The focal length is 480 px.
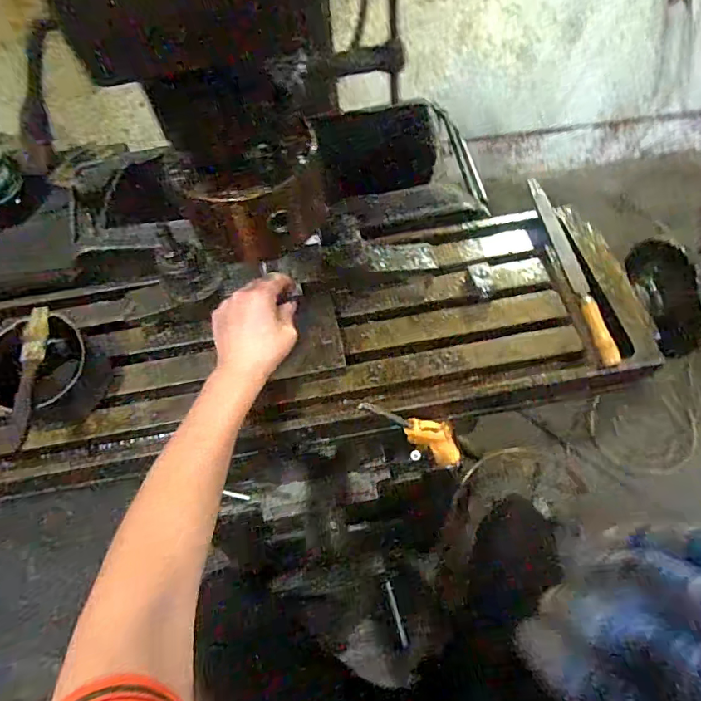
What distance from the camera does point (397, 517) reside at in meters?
0.632

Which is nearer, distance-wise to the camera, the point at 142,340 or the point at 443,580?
the point at 142,340

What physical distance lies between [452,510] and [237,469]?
0.926 feet

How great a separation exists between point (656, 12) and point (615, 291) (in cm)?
149.9

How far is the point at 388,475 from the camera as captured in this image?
2.086 feet

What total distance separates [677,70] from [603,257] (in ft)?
5.335

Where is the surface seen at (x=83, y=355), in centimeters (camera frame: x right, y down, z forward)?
(-28.8, 0.5, 51.7)

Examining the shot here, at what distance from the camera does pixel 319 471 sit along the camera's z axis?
2.052ft

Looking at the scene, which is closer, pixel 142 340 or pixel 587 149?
pixel 142 340

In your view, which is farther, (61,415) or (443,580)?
(443,580)

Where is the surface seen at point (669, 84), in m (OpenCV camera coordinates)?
(1.140, -0.953, 1.716)

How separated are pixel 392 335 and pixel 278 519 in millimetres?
285

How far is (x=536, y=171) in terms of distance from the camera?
1995 mm

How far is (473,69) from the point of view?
1573 millimetres

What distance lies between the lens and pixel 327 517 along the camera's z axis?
0.622m

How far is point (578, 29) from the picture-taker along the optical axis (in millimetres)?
1507

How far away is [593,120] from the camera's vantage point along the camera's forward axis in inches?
71.21

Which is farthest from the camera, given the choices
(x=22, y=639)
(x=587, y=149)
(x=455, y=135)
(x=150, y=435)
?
(x=587, y=149)

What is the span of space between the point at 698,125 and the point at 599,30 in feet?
2.286

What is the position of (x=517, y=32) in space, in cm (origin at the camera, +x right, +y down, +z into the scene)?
(51.8, -98.3, 148.3)

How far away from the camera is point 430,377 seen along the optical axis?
51.8 cm

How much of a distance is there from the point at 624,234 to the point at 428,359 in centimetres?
171.3

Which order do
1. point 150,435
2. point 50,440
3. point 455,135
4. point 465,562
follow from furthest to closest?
1. point 455,135
2. point 465,562
3. point 150,435
4. point 50,440
